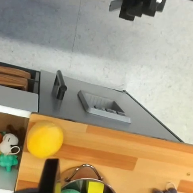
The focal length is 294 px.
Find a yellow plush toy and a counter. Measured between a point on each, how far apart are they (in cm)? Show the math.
Yellow plush toy: pixel (44, 139), depth ≈ 50.7 cm
Counter: pixel (111, 147), depth ≈ 56.3 cm
Gap across the image ≈ 11.9 cm
Depth gap = 56.3 − 50.7 = 5.6 cm
Straight-line distance = √(gap across the image² + depth gap²) = √(11.9² + 5.6²) = 13.2 cm
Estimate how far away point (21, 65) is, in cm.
101.1
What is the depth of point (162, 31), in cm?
102.7
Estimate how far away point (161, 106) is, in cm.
113.5
